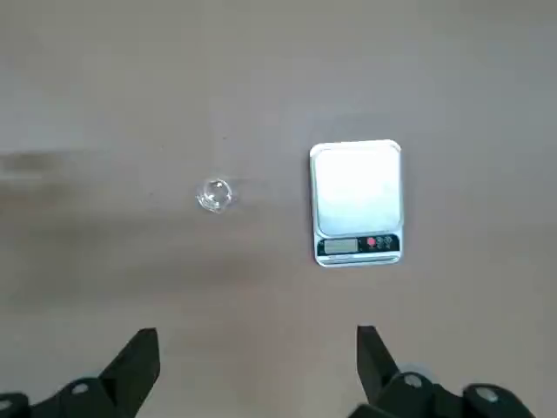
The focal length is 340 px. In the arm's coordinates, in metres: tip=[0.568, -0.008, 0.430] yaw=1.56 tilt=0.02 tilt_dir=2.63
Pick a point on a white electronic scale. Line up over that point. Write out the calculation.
White electronic scale: at (356, 200)
Going straight down, the gripper lands at: (273, 218)
Offset right in the picture ≈ 0.134 m
Offset up in the picture ≈ 0.030 m
Picture right, in the arm's axes = (cos(yaw), sin(yaw)) = (cos(1.56), sin(1.56)) = (0.011, 1.000)
Picture up, in the arm's axes = (-sin(yaw), cos(yaw)) = (-1.000, 0.011)
Move = offset right × picture right + offset up × picture up = 0.134 × (0.011, 1.000) + 0.030 × (-1.000, 0.011) = (-0.029, 0.134) m
Goal = tip + move = (0.568, -0.008) + (-0.029, 0.134) = (0.539, 0.126) m
Length of the move = √((-0.029)² + 0.134²) = 0.137 m
Already lined up (within 0.02 m)? 0.137 ≥ 0.02, so no
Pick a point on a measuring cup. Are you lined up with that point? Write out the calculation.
Measuring cup: at (215, 194)
Going straight down, the gripper lands at: (273, 218)
Offset right in the picture ≈ -0.096 m
Offset up in the picture ≈ 0.041 m
Picture right, in the arm's axes = (cos(yaw), sin(yaw)) = (cos(1.56), sin(1.56)) = (0.011, 1.000)
Picture up, in the arm's axes = (-sin(yaw), cos(yaw)) = (-1.000, 0.011)
Move = offset right × picture right + offset up × picture up = -0.096 × (0.011, 1.000) + 0.041 × (-1.000, 0.011) = (-0.042, -0.096) m
Goal = tip + move = (0.568, -0.008) + (-0.042, -0.096) = (0.526, -0.104) m
Length of the move = √((-0.042)² + (-0.096)²) = 0.105 m
Lined up (within 0.02 m)? 0.105 ≥ 0.02, so no
